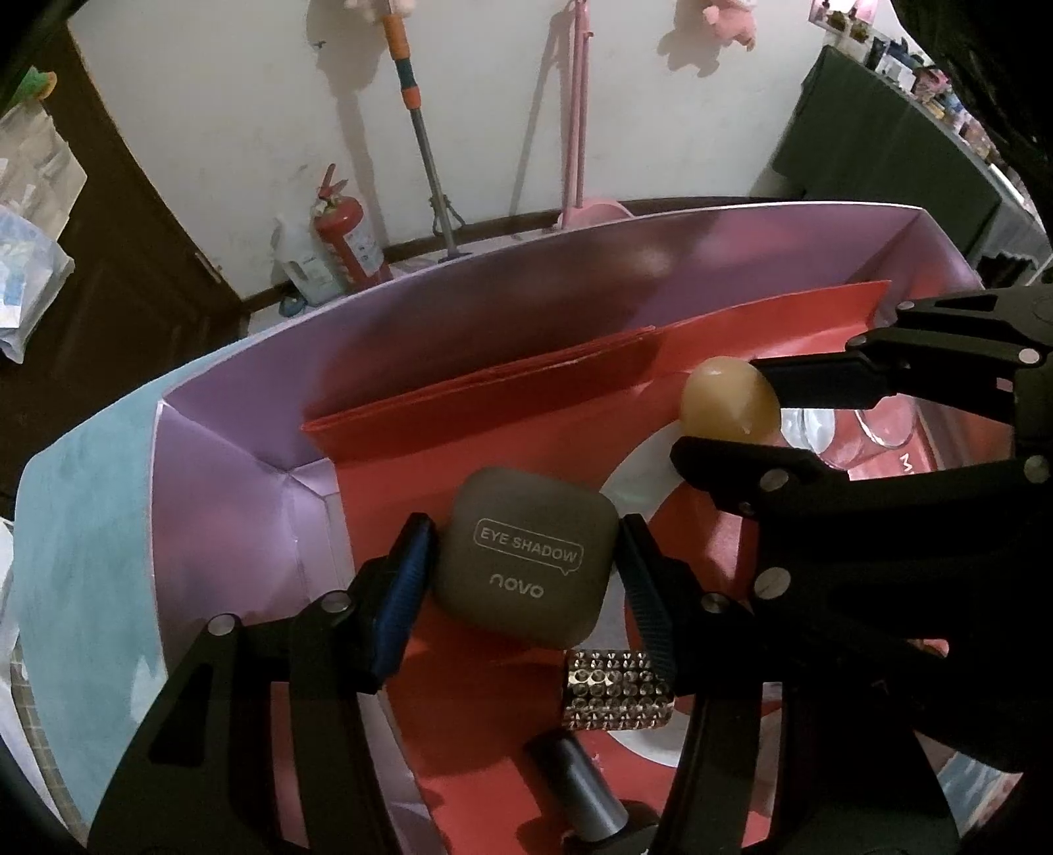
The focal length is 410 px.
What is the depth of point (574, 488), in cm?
11.3
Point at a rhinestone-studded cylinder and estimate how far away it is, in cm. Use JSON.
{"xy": [619, 691], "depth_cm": 8.7}
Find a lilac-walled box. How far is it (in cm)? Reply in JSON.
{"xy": [218, 461], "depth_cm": 10.1}
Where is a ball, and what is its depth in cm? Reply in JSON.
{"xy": [731, 402], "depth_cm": 11.5}
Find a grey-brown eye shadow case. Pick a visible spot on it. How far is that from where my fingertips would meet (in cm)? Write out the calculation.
Where the fingertips would meet: at (521, 526), depth ≈ 13.1 cm
Grey-brown eye shadow case: at (527, 560), depth ≈ 10.0 cm
Forward = object depth - fingertip depth = 10.0 - 13.1 = -3.1 cm
Right of the fingertips ≈ 0.1 cm
Down from the fingertips ≈ 0.1 cm
Distance = √(forward² + right² + down²) = √((-3.1)² + 0.1² + 0.1²) = 3.1 cm
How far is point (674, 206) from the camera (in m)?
1.136
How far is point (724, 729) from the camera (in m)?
0.042
